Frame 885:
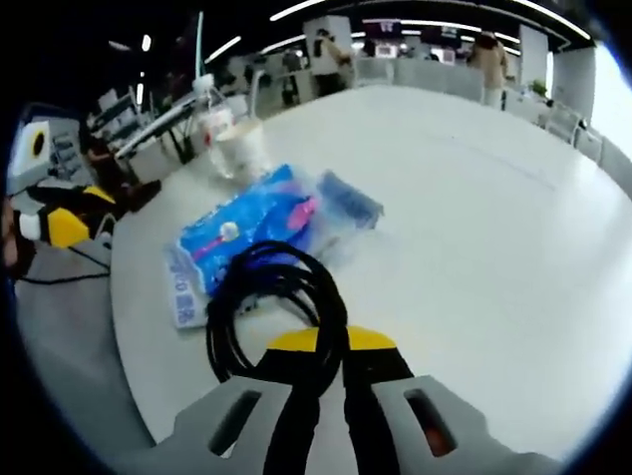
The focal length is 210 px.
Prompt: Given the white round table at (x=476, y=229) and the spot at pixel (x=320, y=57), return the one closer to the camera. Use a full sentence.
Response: Between the spot at pixel (x=320, y=57) and the white round table at (x=476, y=229), the nearer to the camera turns out to be the white round table at (x=476, y=229).

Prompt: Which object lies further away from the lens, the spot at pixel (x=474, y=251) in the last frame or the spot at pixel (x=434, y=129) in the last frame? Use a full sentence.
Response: Of the two, the spot at pixel (x=474, y=251) in the last frame and the spot at pixel (x=434, y=129) in the last frame, the farther is the spot at pixel (x=434, y=129) in the last frame.

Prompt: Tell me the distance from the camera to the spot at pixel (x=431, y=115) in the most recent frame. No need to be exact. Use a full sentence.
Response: The distance from the camera to the spot at pixel (x=431, y=115) in the most recent frame is 41 centimeters.

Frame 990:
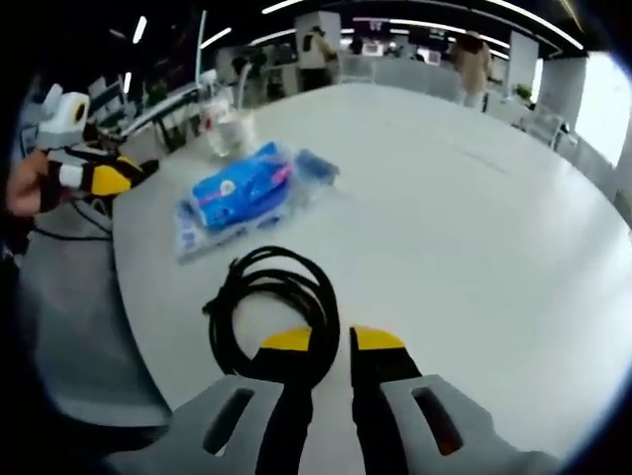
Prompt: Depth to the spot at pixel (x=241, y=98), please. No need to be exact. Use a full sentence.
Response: From where the picture was taken, the spot at pixel (x=241, y=98) is about 121 centimeters away.

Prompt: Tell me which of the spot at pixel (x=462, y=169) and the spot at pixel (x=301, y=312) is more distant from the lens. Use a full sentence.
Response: When the spot at pixel (x=462, y=169) and the spot at pixel (x=301, y=312) are compared by camera distance, the farther is the spot at pixel (x=462, y=169).

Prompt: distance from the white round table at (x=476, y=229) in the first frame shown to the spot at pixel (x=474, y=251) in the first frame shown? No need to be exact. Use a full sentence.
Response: In the real scene, the white round table at (x=476, y=229) in the first frame shown and the spot at pixel (x=474, y=251) in the first frame shown are separated by 3 centimeters, point to point.

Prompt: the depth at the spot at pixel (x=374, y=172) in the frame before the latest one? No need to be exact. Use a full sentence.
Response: The camera sees the spot at pixel (x=374, y=172) in the frame before the latest one at a depth of 26 centimeters.

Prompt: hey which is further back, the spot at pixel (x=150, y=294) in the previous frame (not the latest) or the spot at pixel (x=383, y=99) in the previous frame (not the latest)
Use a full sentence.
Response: Depth comparison of the spot at pixel (x=150, y=294) in the previous frame (not the latest) and the spot at pixel (x=383, y=99) in the previous frame (not the latest): the farther is the spot at pixel (x=383, y=99) in the previous frame (not the latest).

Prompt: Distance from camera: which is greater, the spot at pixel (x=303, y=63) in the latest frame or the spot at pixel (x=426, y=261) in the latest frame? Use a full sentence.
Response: In terms of distance to the camera, between the spot at pixel (x=303, y=63) in the latest frame and the spot at pixel (x=426, y=261) in the latest frame the larger belongs to the spot at pixel (x=303, y=63) in the latest frame.

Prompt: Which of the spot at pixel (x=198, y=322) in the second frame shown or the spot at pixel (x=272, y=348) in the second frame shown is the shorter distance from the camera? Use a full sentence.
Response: Weighing the spot at pixel (x=198, y=322) in the second frame shown against the spot at pixel (x=272, y=348) in the second frame shown for camera distance, the nearer is the spot at pixel (x=272, y=348) in the second frame shown.

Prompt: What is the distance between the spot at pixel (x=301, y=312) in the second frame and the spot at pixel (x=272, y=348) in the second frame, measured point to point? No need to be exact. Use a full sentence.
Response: A straight line from the spot at pixel (x=301, y=312) in the second frame to the spot at pixel (x=272, y=348) in the second frame would be 8 centimeters long.

